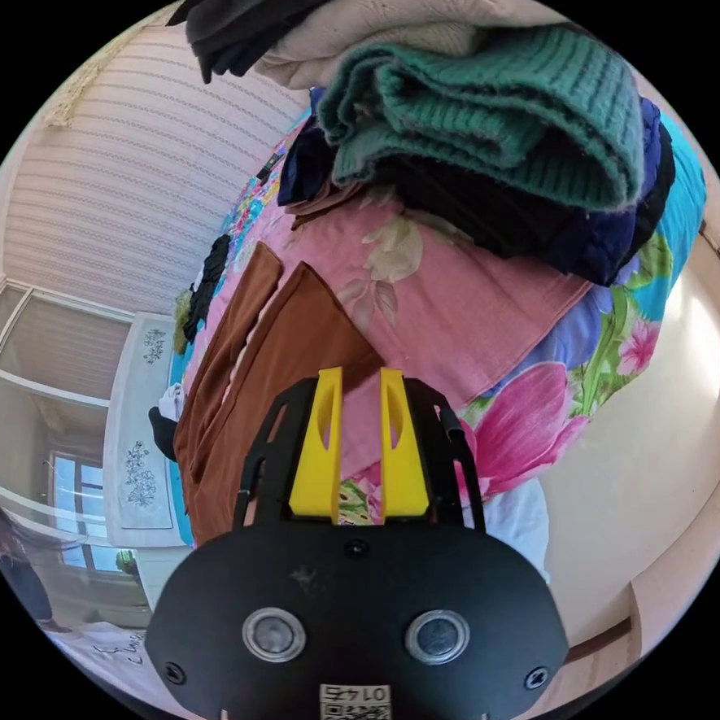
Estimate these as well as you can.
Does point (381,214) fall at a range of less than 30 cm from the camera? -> yep
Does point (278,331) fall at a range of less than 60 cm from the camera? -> yep
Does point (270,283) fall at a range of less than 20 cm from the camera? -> nope
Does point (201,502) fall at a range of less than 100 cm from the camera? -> yep
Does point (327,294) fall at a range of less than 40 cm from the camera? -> yep
